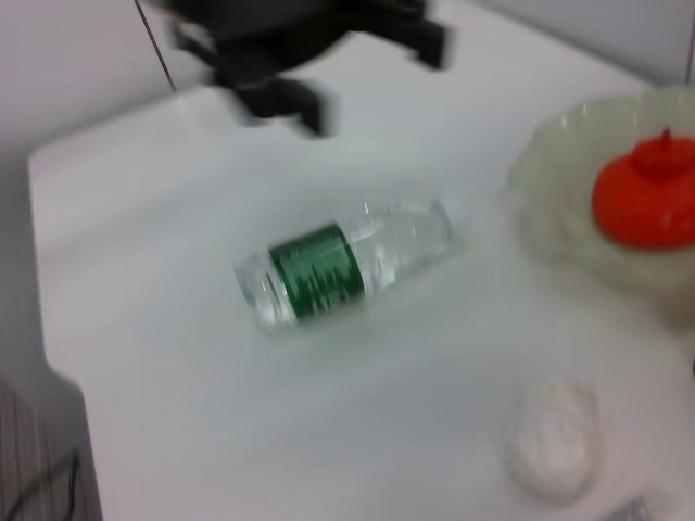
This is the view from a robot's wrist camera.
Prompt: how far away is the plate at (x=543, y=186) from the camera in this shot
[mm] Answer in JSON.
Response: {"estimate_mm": 495}

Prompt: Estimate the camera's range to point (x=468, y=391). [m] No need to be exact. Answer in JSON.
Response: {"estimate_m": 0.42}

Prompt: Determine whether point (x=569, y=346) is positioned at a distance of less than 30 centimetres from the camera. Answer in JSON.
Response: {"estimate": false}

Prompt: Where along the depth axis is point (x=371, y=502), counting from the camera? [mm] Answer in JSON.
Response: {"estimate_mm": 377}

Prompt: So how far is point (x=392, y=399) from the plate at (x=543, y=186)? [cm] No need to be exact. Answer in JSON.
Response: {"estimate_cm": 20}

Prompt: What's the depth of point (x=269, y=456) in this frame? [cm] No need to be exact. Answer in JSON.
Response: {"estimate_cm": 41}

